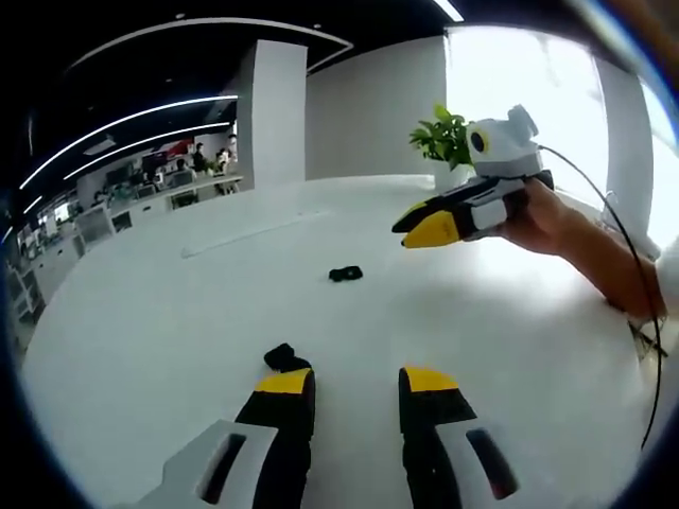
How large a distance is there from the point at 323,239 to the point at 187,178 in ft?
12.722

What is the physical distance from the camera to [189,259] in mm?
270

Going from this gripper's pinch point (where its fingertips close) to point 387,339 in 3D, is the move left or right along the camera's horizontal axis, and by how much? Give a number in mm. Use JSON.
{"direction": "right", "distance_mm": 32}

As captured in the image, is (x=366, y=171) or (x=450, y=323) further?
(x=366, y=171)

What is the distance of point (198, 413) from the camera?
0.297ft

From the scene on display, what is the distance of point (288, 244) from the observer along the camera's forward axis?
0.308m

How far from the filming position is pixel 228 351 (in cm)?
13.9

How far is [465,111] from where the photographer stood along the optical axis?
1.640 metres

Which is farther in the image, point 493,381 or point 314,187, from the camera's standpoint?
point 314,187

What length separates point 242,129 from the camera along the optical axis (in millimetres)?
1999

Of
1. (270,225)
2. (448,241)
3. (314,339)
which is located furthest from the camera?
(270,225)

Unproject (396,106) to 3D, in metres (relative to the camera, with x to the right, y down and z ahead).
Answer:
(0.523, -1.703, 1.956)

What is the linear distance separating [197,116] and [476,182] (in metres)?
5.641

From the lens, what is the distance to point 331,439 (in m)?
0.090

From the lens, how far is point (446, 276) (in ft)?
0.761

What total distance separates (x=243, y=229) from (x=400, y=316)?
0.319 metres

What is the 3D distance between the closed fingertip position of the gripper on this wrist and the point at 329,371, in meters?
0.022

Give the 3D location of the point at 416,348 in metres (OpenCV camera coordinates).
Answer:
(0.049, 0.060, 0.147)

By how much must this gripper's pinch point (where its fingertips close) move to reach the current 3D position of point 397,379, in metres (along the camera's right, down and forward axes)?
(0.033, 0.022, 0.001)

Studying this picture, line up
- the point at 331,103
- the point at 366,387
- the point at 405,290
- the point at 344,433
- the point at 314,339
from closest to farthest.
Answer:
the point at 344,433 → the point at 366,387 → the point at 314,339 → the point at 405,290 → the point at 331,103

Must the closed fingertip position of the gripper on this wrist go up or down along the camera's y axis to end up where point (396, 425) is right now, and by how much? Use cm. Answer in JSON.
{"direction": "down", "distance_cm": 3.7}

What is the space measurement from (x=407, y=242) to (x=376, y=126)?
2.553 m

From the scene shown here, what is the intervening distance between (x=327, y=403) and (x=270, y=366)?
4.5 centimetres

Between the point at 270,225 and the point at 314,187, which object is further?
the point at 314,187

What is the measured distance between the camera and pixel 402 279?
229 mm

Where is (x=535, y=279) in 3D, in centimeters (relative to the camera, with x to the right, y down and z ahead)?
(24.8, 2.1, 22.0)

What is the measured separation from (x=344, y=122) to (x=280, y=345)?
295.1cm
